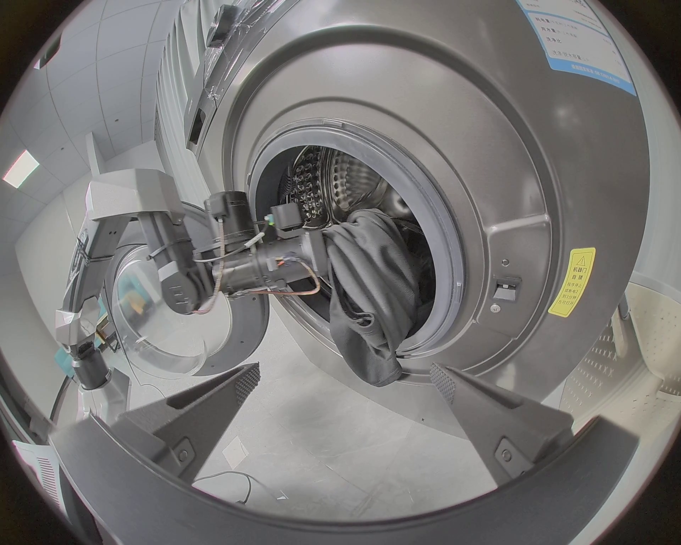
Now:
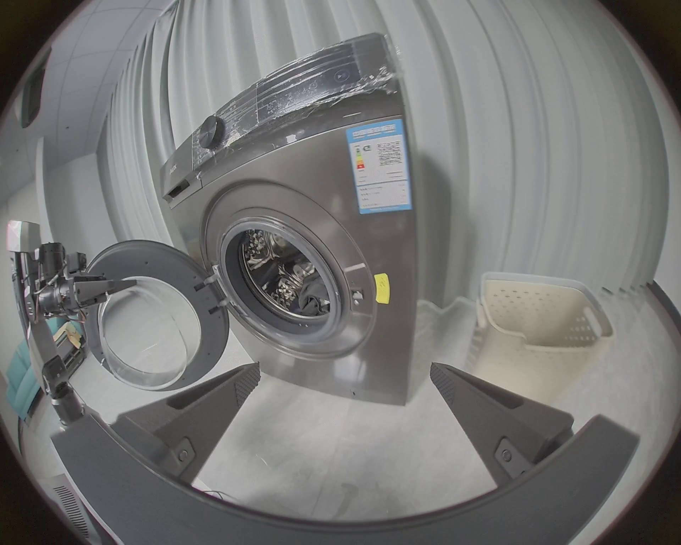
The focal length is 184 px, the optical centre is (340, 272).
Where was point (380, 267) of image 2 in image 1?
[586, 226]
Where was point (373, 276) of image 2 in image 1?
[566, 252]
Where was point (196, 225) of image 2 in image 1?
[220, 172]
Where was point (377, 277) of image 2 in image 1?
[575, 256]
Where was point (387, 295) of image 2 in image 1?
[575, 300]
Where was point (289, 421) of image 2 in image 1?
[331, 430]
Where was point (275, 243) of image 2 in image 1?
[337, 205]
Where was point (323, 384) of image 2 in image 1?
[383, 398]
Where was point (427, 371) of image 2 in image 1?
[517, 396]
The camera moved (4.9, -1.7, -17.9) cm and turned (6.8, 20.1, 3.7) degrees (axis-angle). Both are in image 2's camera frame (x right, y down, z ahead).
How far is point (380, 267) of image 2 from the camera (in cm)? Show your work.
Match in image 1: (586, 226)
Lens distortion: too large to triangulate
Estimated depth ~ 27.3 cm
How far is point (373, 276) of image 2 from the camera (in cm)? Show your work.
Match in image 1: (566, 252)
Lens distortion: too large to triangulate
Estimated depth ~ 28.5 cm
